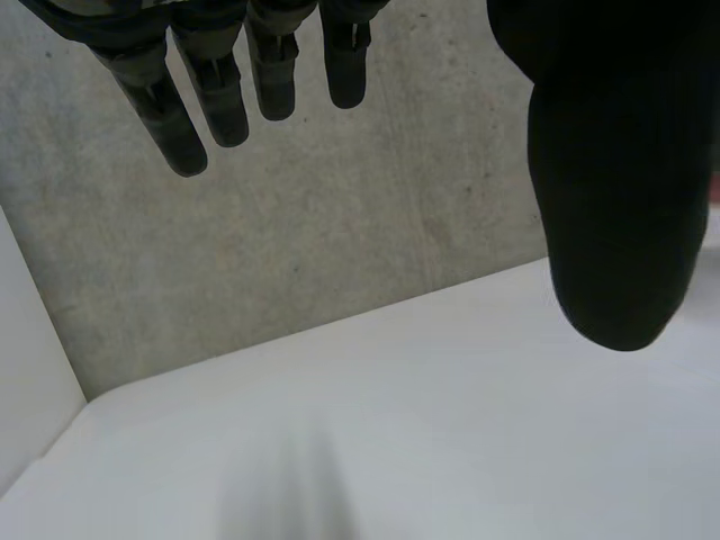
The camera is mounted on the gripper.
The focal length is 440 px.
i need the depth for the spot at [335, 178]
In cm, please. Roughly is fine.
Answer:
Approx. 69 centimeters
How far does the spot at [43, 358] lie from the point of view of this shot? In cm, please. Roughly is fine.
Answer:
Approx. 58 centimeters
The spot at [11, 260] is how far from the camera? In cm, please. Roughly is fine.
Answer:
Approx. 58 centimeters
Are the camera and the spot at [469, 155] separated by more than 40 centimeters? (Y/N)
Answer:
Y
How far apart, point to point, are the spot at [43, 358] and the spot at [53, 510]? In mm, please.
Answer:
Approx. 257 millimeters
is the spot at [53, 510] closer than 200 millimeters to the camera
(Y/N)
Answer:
N
